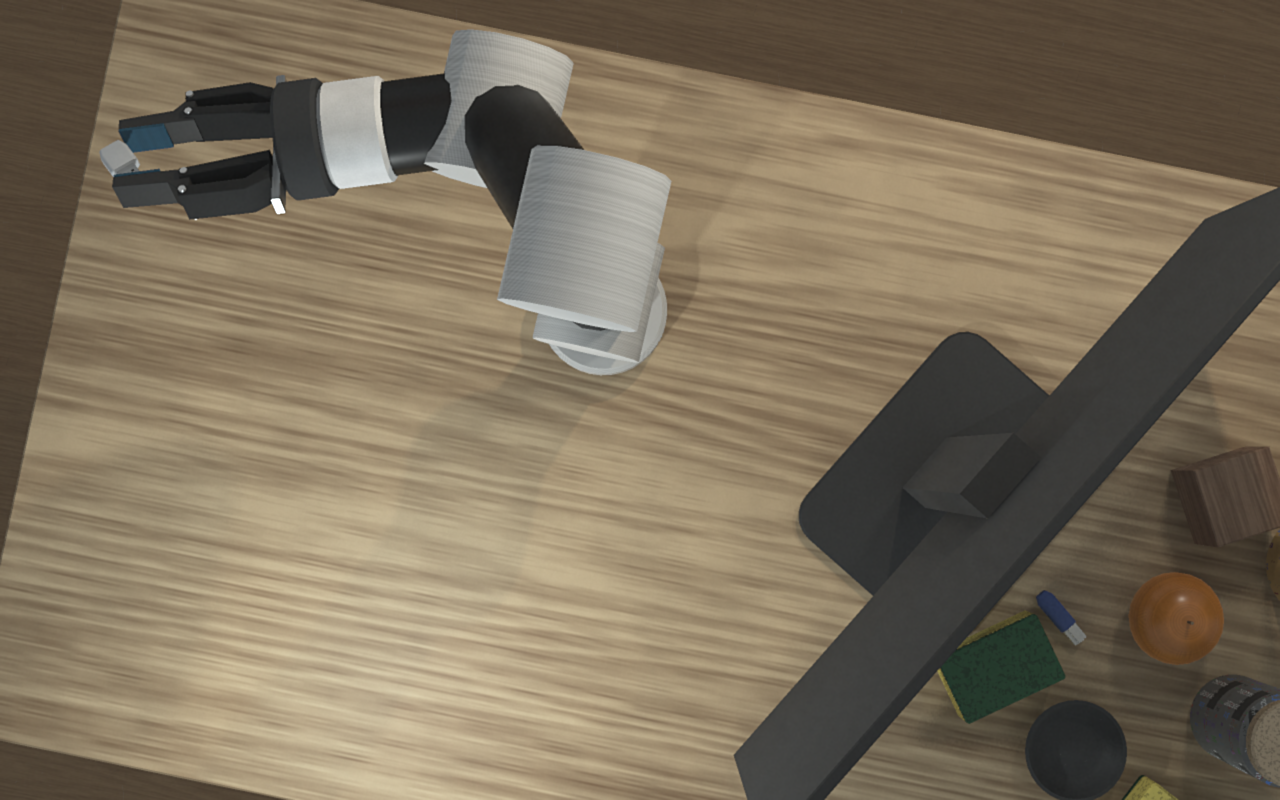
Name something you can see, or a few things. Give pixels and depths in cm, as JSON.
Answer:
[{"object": "plug", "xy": [1060, 616], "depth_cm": 149.6}, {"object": "monitor", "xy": [987, 492], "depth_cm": 123.2}]

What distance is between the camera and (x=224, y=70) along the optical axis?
1.524 m

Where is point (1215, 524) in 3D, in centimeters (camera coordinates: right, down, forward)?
(45.5, 9.8, 144.7)

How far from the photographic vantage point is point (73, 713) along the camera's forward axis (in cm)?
150.7

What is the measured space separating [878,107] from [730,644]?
0.462 meters

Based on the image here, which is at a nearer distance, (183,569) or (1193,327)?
(1193,327)

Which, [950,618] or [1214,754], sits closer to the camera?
[950,618]

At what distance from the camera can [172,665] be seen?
4.947 feet

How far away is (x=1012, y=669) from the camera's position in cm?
146.9

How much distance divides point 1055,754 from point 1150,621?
141 mm

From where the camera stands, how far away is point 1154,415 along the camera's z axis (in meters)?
1.067

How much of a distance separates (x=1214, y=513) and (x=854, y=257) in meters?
0.353

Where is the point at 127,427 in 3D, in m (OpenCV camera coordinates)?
(-0.424, 0.023, 1.514)

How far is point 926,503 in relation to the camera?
4.798 feet

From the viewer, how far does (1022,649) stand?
4.820 ft

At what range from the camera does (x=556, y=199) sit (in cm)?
98.2

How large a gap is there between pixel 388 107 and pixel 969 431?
596 millimetres

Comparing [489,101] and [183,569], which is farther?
[183,569]
